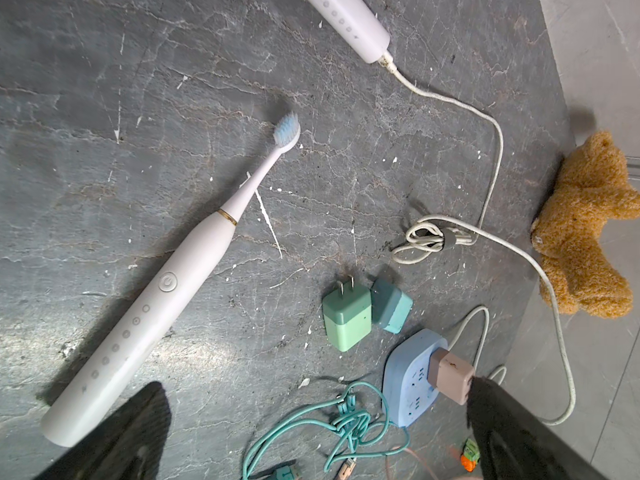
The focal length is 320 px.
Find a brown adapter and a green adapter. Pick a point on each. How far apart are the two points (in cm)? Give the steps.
Brown adapter: pixel (451, 372), depth ≈ 36.2 cm
Green adapter: pixel (347, 301), depth ≈ 27.4 cm
Offset across the image ≈ 15.9 cm
Depth offset = 36.2 - 27.4 = 8.8 cm
Total distance = sqrt(offset across the image^2 + depth offset^2) = sqrt(15.9^2 + 8.8^2) = 18.2 cm
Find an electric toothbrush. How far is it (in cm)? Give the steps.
Pixel: (88, 397)
Edge pixels: (161, 268), (194, 294)
Size in the image = sqrt((194 - 161)^2 + (294 - 268)^2) = 42 px
Real size ≈ 2.3 cm
Distance = focal length * real size / size in the image = 320 * 2.3 / 42 = 17.5 cm
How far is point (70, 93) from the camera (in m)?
0.148
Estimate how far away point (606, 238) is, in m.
0.703
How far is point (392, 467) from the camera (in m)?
0.464
